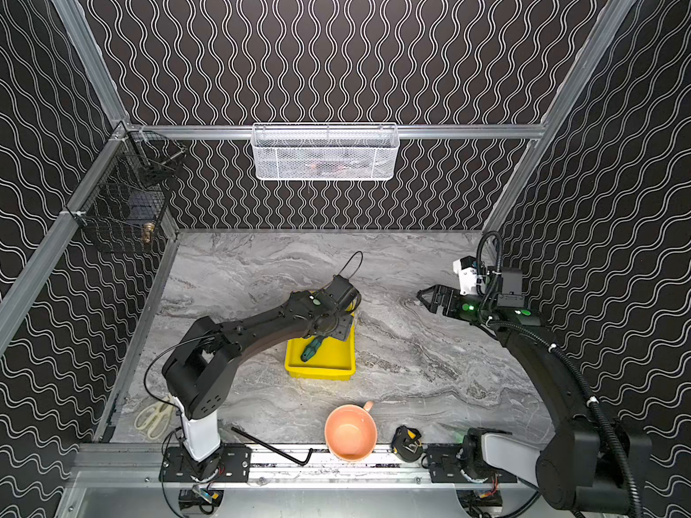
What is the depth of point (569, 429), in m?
0.415
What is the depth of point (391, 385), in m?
0.879
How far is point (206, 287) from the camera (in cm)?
108.1
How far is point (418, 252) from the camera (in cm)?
117.0
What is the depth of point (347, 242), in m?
1.200
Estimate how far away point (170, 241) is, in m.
1.266
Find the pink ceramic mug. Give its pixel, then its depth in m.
(350, 431), 0.802 m
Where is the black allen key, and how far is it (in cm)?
(303, 463), 76.3 cm
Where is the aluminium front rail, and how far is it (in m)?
(539, 467), 0.467 m
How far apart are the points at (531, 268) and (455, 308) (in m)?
0.468
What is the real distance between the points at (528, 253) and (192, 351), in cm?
102.3
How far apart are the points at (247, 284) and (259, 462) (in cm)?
51.2
